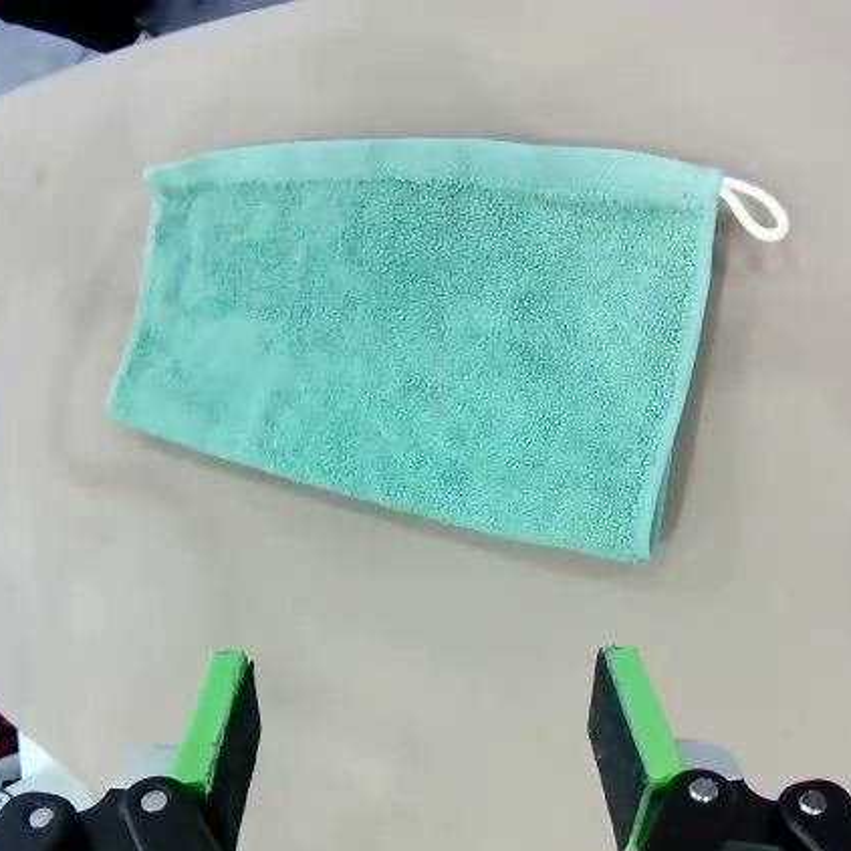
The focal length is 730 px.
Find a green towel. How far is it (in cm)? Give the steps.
Location: (446, 331)
Edge pixels: (380, 503), (443, 140)
Size in the image = √((443 − 380)² + (503 − 140)²) = 368 px
Real size ≈ 18.7 cm
Depth = focal length × real size ÷ size in the image = 730 × 18.7 ÷ 368 = 37.1 cm
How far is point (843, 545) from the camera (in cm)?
26.0
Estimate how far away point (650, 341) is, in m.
0.291
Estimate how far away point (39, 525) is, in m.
0.548
